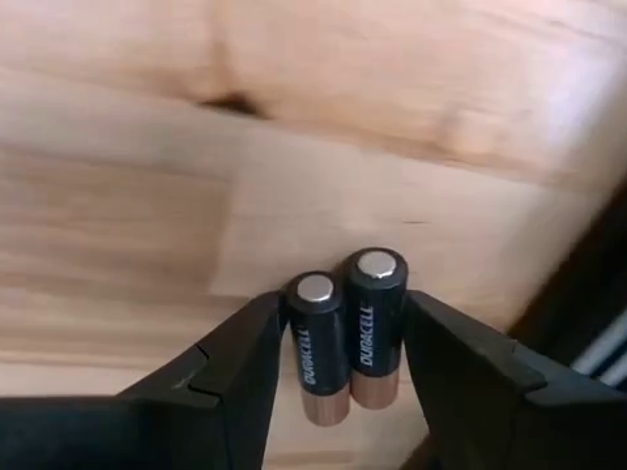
camera to the battery at (314, 299) distance pls
Round it.
4 inches.
